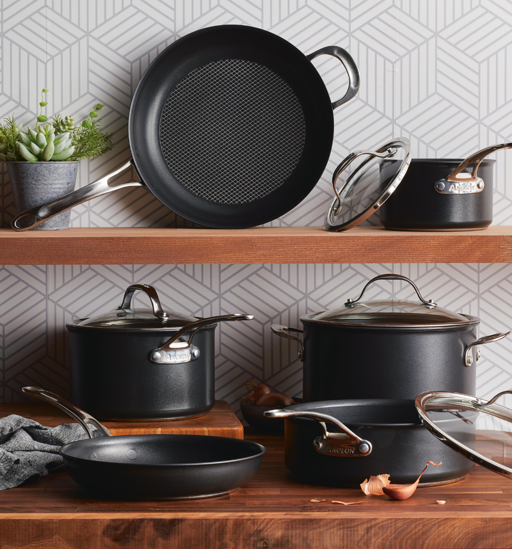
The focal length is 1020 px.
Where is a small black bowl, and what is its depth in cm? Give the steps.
Pixel: (263, 420)
Edges: (240, 411), (284, 422)
Span in the image = sqrt((284 - 240)^2 + (422 - 411)^2) = 45 px
Physical span: about 7.0 cm
Distance = focal length * physical span / span in the image = 1020 * 7.0 / 45 = 158.7 cm
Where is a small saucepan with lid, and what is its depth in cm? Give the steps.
Pixel: (143, 361)
Edges: (71, 364), (252, 316)
Span in the image = sqrt((252 - 71)^2 + (364 - 316)^2) = 187 px
Physical span: about 26.9 cm
Distance = focal length * physical span / span in the image = 1020 * 26.9 / 187 = 146.7 cm
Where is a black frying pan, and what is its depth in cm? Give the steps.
Pixel: (225, 129)
Edges: (14, 228), (354, 68)
Span in the image = sqrt((354 - 14)^2 + (228 - 68)^2) = 376 px
Physical span: about 58.0 cm
Distance = focal length * physical span / span in the image = 1020 * 58.0 / 376 = 157.3 cm
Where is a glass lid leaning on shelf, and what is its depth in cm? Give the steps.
Pixel: (366, 183)
Edges: (325, 227), (407, 139)
Span in the image = sqrt((407 - 325)^2 + (227 - 139)^2) = 120 px
Physical span: about 17.7 cm
Distance = focal length * physical span / span in the image = 1020 * 17.7 / 120 = 150.4 cm
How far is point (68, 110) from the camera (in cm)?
162.0
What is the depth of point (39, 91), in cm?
161.4
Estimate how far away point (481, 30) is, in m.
1.652
